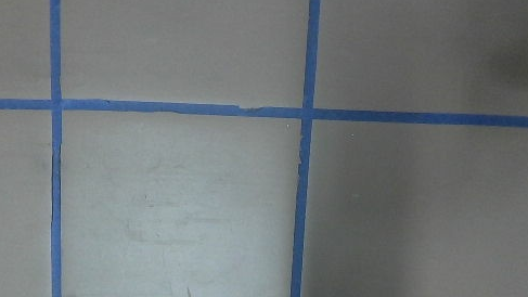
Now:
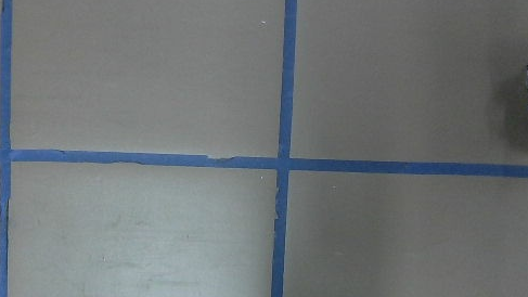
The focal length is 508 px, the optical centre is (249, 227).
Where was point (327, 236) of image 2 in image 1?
[346, 179]
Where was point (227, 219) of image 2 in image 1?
[256, 163]
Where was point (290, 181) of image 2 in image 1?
[312, 129]
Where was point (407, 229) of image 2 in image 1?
[417, 173]
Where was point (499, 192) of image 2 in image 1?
[502, 140]
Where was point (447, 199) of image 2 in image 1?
[454, 147]
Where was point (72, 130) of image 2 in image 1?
[116, 82]
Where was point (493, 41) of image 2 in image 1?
[503, 0]
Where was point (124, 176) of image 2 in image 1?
[163, 123]
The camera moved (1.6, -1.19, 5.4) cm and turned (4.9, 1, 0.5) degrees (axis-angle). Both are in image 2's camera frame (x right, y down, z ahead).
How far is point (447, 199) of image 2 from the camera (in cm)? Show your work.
Same point in image 1: (454, 147)
Lens distortion: small
Corrected for the turn = (454, 147) rotated by (-4.9, -1, -0.5) degrees = (441, 190)
Shift in y = 190 - 199 = -9 px, too small to triangulate
Depth by eye: about 41.6 cm
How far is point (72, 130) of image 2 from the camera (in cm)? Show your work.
Same point in image 1: (116, 82)
Lens distortion: small
Corrected for the turn = (116, 82) rotated by (-4.9, -1, -0.5) degrees = (108, 129)
Shift in x = 108 - 72 = 36 px
Pixels from centre = 108 - 249 = -141 px
Depth = (focal length * move right - pixels from centre * move ahead) / shift = (508 * 1.6 - (-141) * 5.4) / 36 = (812.8 - (-761.4)) / 36 = 1574.2 / 36 = 43.7 cm
